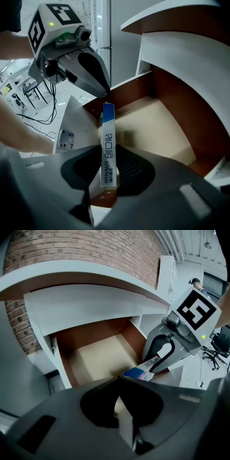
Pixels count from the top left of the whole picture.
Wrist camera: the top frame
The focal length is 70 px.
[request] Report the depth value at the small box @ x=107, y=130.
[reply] About 11.3 cm.
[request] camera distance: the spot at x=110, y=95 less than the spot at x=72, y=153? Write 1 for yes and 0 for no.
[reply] 0
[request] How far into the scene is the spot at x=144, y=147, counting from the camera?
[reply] About 18.1 cm.
